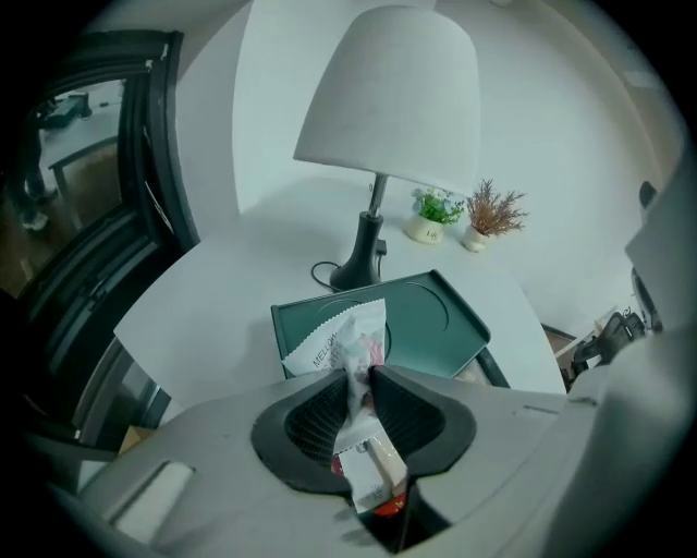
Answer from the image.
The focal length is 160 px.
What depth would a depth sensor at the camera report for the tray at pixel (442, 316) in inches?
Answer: 7.6
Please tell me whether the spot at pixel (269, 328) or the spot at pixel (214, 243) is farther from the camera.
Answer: spot at pixel (214, 243)
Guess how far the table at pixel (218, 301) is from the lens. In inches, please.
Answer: 8.4
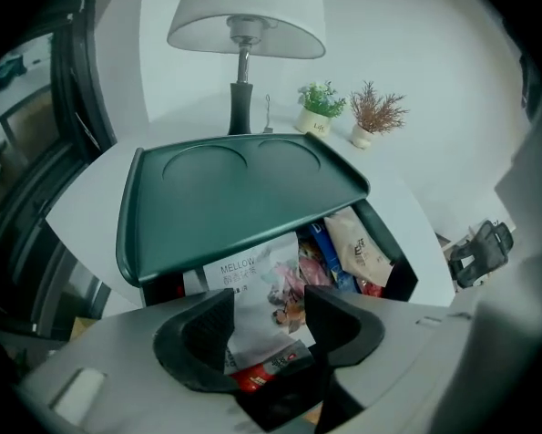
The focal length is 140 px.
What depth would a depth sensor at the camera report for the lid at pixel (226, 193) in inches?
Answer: 4.2
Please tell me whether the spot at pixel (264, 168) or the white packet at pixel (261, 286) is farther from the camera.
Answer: spot at pixel (264, 168)
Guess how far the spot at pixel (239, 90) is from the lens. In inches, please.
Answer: 6.0
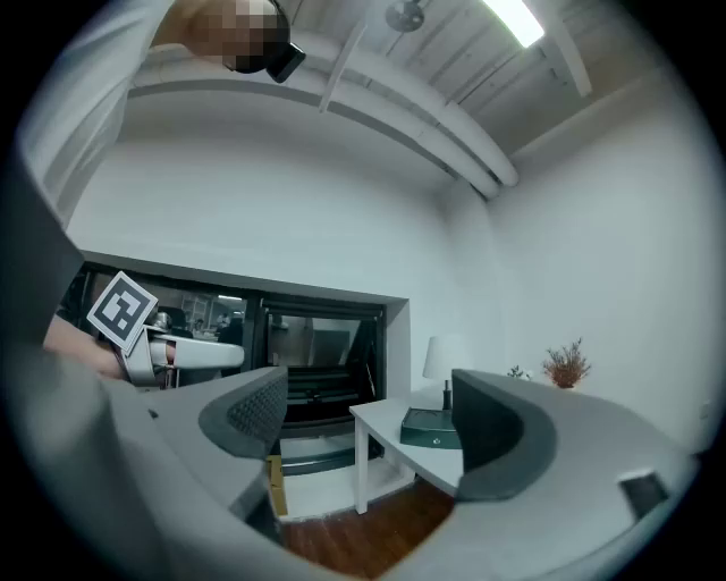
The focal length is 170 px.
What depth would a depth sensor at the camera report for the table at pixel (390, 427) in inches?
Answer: 21.1
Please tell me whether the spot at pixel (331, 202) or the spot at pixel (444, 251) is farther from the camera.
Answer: spot at pixel (444, 251)
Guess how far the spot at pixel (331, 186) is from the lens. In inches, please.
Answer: 41.1
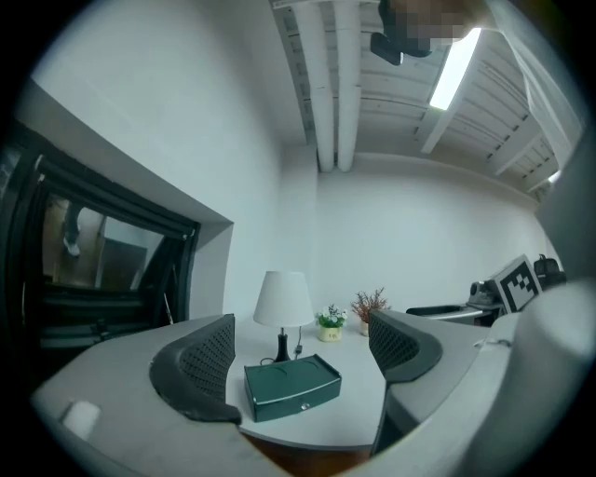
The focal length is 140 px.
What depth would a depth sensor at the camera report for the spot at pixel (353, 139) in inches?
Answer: 44.6
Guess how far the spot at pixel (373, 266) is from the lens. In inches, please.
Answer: 50.5
